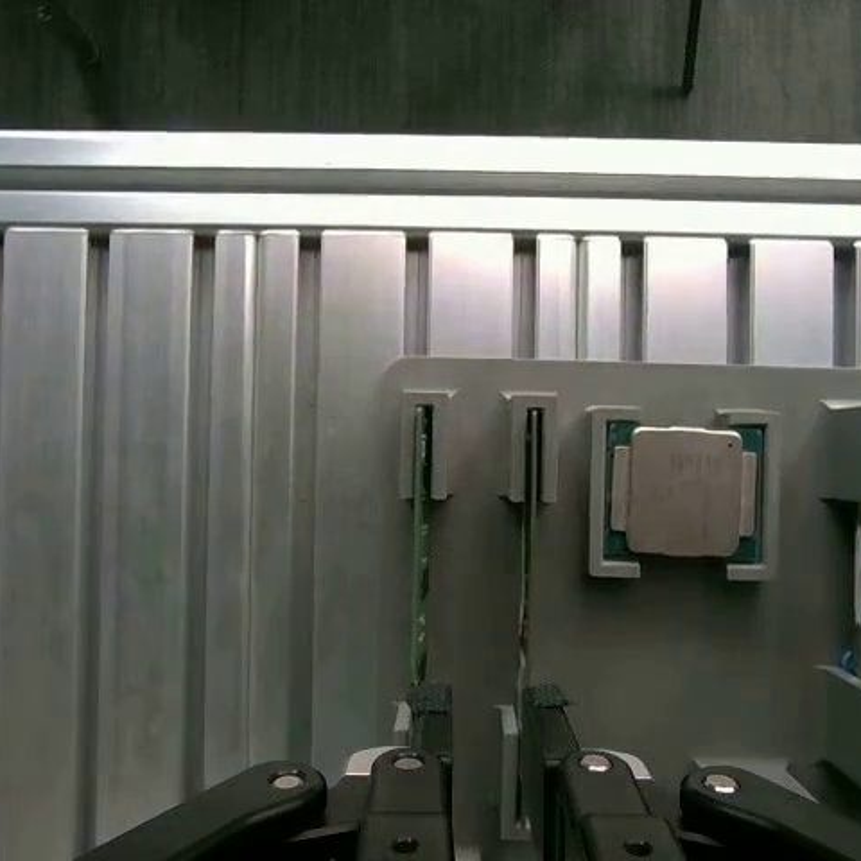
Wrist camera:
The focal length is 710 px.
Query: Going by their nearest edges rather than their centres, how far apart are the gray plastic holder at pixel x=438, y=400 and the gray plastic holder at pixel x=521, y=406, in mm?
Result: 18 mm
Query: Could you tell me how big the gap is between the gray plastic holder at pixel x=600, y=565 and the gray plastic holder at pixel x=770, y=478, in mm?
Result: 30 mm
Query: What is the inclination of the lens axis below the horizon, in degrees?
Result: 87°
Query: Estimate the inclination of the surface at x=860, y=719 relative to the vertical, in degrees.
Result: 2°
